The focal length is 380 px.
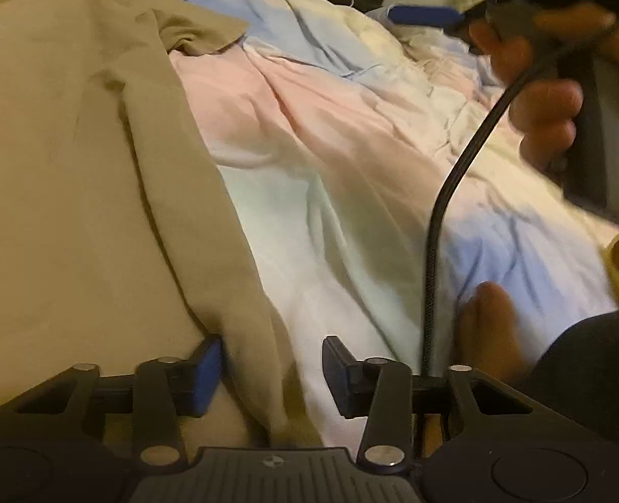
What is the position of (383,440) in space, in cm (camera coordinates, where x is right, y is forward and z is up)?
(1.5, 6.6, -3.6)

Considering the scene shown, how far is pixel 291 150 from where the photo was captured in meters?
0.239

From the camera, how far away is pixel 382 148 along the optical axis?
28.8cm

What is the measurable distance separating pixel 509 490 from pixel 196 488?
2.03 inches

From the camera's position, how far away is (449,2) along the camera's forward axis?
1353 millimetres

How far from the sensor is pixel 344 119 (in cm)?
28.9

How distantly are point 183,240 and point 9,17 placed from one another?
0.917 ft

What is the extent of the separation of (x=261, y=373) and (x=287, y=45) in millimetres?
364

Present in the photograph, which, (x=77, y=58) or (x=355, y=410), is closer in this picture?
(x=355, y=410)

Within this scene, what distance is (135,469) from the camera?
5.3 cm

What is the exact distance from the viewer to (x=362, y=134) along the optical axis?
0.286 metres

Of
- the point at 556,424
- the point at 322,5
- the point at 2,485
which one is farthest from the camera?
the point at 322,5

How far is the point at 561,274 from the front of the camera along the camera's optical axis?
1.262 ft

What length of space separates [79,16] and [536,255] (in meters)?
0.520

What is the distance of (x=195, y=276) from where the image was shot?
0.151m

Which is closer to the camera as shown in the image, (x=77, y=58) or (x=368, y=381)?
(x=368, y=381)

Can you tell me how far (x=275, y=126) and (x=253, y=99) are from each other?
33 millimetres

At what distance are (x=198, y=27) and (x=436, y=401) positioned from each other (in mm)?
365

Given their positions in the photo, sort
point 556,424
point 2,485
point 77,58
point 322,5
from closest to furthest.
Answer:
1. point 2,485
2. point 556,424
3. point 77,58
4. point 322,5

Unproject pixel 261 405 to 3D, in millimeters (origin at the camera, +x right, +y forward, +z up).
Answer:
(-17, 131, -56)

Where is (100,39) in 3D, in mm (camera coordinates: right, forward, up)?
(-159, 231, 168)

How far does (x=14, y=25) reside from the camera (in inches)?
7.73

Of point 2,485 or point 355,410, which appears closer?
point 2,485
